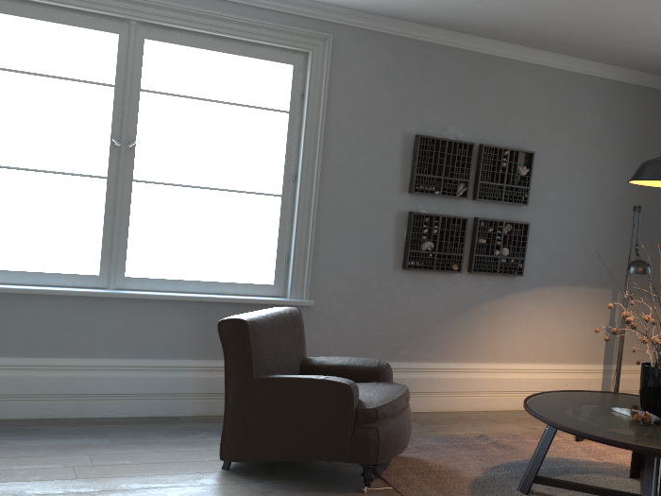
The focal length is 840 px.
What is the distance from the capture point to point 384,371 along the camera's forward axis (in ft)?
15.5

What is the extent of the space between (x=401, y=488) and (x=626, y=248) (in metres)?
3.49

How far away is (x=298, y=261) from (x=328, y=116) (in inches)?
39.2

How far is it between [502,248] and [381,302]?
1.06 metres

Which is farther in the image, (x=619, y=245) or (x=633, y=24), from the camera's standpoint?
(x=619, y=245)

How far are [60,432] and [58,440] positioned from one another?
175 millimetres

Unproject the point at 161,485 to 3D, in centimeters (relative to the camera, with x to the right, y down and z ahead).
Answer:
(-80, 113, 403)

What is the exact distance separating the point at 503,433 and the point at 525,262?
4.63 ft

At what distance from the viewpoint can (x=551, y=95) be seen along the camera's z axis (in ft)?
20.9

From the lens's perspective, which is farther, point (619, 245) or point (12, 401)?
point (619, 245)

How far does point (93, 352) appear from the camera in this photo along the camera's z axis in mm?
5184

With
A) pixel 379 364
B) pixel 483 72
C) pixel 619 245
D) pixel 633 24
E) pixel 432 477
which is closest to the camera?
pixel 432 477

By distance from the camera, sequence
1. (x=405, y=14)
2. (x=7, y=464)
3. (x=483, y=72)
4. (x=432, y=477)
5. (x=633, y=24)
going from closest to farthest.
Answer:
(x=7, y=464) < (x=432, y=477) < (x=633, y=24) < (x=405, y=14) < (x=483, y=72)

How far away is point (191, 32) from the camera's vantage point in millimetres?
5335

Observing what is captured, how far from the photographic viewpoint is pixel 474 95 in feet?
20.0

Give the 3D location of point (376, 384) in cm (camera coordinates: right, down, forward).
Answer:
(25, 76, 463)

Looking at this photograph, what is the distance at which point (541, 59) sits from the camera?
627 cm

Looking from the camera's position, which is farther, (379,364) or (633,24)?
(633,24)

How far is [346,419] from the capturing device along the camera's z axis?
4.10 metres

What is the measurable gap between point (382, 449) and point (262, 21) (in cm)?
284

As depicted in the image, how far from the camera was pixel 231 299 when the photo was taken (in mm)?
5426

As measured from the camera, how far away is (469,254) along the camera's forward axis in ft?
20.2

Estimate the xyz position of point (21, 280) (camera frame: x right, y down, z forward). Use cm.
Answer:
(-182, 19, 503)
